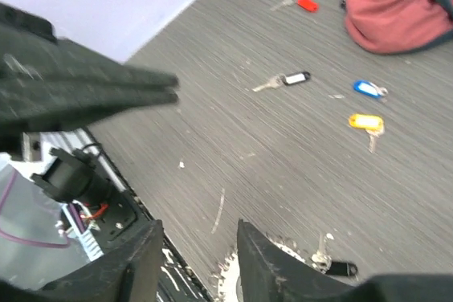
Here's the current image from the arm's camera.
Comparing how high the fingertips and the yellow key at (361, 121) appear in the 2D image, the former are lower.
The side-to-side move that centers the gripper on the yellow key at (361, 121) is 10 in right.
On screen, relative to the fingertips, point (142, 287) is lower.
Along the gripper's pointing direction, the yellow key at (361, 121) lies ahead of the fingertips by 12 in.
